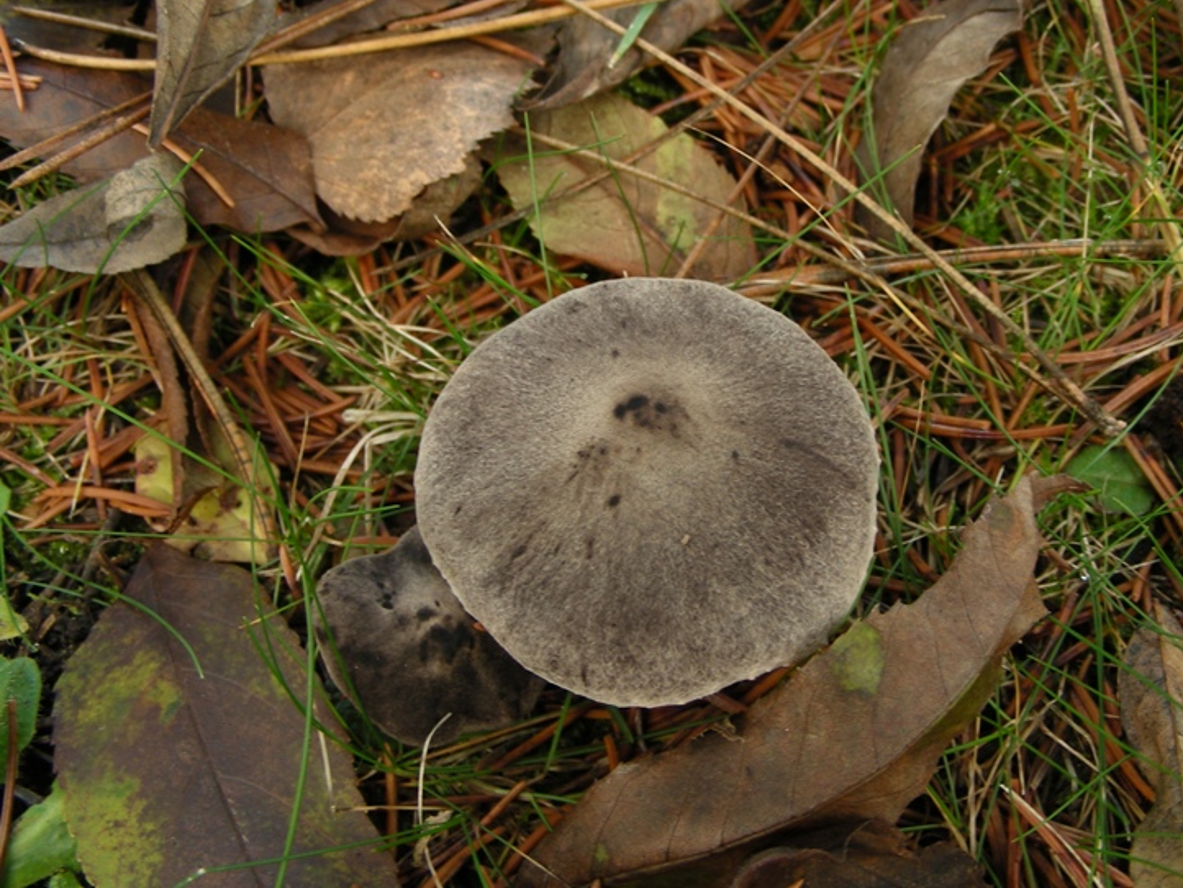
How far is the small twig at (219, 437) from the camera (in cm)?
29.2
